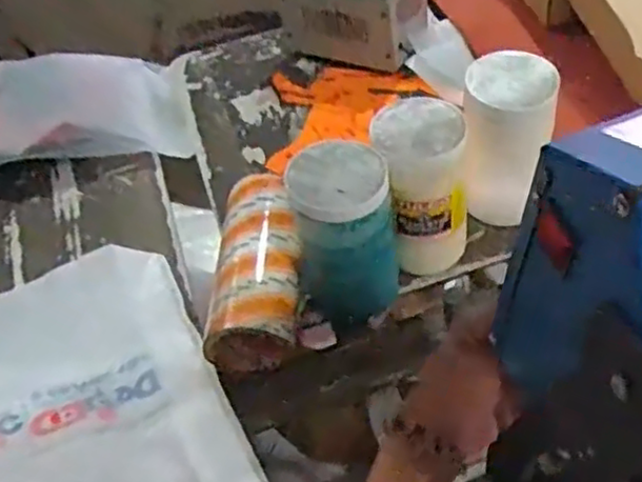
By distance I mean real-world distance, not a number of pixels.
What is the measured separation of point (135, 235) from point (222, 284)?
0.228m

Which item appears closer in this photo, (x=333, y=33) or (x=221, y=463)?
(x=221, y=463)

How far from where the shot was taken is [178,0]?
149.0 centimetres

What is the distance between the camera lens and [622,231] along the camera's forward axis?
25.3cm

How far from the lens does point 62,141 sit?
93.1 cm

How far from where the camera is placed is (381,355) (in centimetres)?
75.9

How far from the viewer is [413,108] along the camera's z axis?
702mm

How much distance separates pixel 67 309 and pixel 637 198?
2.225ft

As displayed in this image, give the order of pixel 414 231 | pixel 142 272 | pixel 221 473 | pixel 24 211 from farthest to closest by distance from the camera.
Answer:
pixel 24 211 > pixel 142 272 > pixel 414 231 > pixel 221 473

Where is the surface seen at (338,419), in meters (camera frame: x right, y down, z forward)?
(0.019, 0.191, 0.756)

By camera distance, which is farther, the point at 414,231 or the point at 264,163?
the point at 264,163

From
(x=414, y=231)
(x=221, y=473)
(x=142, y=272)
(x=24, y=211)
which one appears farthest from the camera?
(x=24, y=211)

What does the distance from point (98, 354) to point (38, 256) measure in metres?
0.184

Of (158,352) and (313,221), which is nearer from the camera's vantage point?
(313,221)

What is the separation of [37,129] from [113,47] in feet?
1.880

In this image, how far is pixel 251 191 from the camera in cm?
78.0

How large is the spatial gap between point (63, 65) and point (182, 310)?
452 mm

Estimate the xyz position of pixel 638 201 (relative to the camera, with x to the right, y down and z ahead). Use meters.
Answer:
(0.109, -0.014, 0.237)

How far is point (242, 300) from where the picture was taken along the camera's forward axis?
2.206 ft

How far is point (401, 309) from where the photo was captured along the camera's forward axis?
753 mm

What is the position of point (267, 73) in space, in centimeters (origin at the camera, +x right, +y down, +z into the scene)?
(-7.2, -23.7, 104.9)

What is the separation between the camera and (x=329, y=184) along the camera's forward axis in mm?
644

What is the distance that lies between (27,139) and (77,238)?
0.620ft
